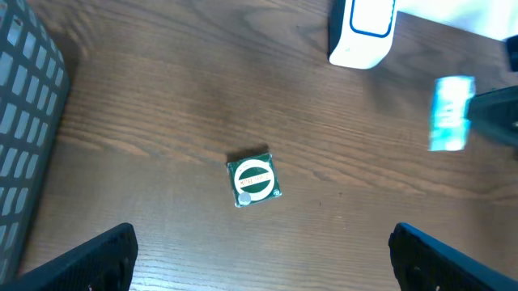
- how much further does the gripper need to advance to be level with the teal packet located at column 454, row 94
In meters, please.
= 0.200
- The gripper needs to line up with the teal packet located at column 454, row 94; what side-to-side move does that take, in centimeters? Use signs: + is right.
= 20.3
